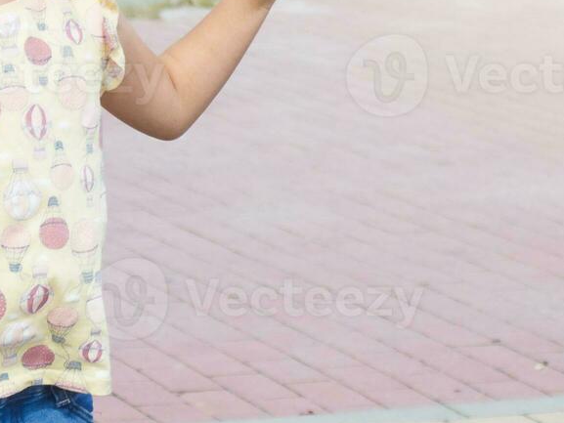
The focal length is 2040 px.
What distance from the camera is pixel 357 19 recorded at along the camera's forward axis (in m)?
11.6

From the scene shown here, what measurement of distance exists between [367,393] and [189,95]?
270cm

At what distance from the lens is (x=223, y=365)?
19.3 feet

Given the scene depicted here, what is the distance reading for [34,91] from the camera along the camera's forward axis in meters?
2.71

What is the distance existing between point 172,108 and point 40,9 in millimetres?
335

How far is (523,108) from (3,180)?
6.92 metres

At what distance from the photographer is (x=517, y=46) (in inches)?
423

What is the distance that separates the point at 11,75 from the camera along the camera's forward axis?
270 centimetres

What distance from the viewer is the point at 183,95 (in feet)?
10.0

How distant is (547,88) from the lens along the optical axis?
9846mm

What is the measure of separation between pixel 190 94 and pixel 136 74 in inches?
4.5

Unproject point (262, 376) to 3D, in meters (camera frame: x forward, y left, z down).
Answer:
(5.79, 0.06, 0.47)

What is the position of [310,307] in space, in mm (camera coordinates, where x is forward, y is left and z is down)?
(6469, -90, 302)

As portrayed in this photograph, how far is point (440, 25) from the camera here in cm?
1131

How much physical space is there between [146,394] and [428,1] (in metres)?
6.77

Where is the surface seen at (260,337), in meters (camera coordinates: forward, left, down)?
(6.16, 0.06, 0.38)

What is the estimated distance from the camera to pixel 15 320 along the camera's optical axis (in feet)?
8.85
